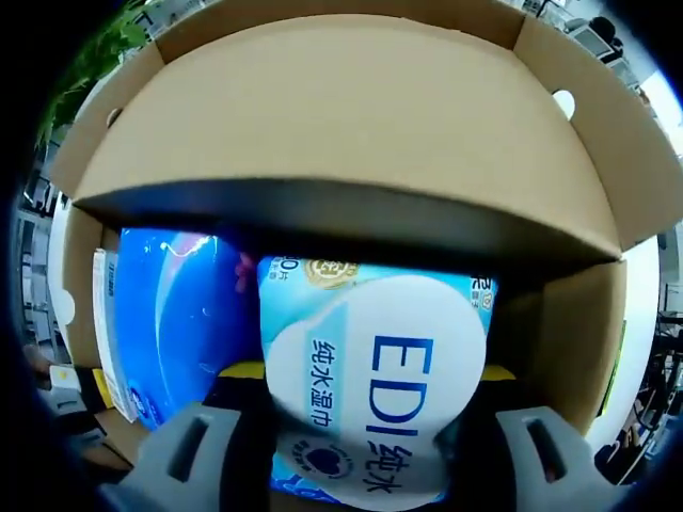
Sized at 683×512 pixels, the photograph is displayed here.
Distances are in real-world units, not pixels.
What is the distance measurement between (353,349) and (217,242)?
64 millimetres

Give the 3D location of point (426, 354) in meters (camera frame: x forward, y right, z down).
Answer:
(0.061, 0.021, 0.028)

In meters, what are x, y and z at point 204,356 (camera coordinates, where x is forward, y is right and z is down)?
(0.072, -0.064, 0.041)

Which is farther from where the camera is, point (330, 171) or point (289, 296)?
point (289, 296)

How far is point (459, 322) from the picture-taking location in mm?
61

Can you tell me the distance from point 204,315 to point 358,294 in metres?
0.062

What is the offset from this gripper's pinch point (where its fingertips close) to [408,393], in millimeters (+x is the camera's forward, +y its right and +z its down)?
(-66, 5, -13)

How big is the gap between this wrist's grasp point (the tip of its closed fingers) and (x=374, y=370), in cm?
6.8

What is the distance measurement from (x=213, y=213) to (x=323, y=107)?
53 millimetres

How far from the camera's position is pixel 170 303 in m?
0.067

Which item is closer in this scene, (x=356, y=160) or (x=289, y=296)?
(x=356, y=160)

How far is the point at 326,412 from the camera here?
65mm

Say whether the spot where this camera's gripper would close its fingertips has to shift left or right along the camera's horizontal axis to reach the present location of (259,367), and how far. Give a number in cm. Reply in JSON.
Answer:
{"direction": "left", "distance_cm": 5.2}

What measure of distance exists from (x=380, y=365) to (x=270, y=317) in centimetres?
4.4

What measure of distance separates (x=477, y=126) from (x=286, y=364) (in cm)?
8.8

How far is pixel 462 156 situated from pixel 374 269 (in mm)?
45

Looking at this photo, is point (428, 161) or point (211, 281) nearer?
point (428, 161)

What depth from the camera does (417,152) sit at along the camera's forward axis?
0.135 feet

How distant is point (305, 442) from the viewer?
6.4cm

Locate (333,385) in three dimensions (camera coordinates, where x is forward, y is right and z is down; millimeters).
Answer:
(65, -8, 41)

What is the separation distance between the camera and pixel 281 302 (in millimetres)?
78

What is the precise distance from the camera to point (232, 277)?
0.260ft

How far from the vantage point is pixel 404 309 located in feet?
0.210

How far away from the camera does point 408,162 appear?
0.135 ft
